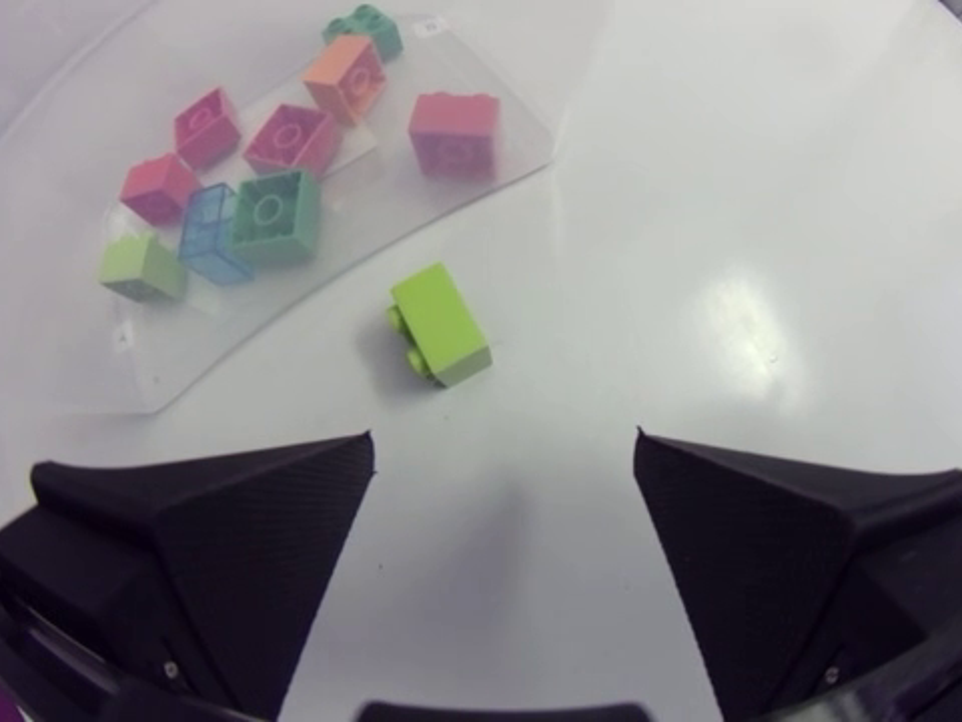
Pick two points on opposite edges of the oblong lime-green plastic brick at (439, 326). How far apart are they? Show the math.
Actual size ≈ 2.1 cm
Endpoints: (410, 343), (469, 310)
Apparent size = √((469 - 410)² + (343 - 310)²) = 68 px
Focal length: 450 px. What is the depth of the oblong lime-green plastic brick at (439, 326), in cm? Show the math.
Distance from the camera = focal length × actual size / apparent size = 450 × 2.1 / 68 = 13.9 cm
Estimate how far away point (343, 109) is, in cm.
18.1
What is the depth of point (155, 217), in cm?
17.6
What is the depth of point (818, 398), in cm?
15.7
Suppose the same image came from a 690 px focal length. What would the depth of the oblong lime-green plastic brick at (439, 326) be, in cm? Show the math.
Distance from the camera = focal length × actual size / apparent size = 690 × 2.1 / 68 = 21.3 cm
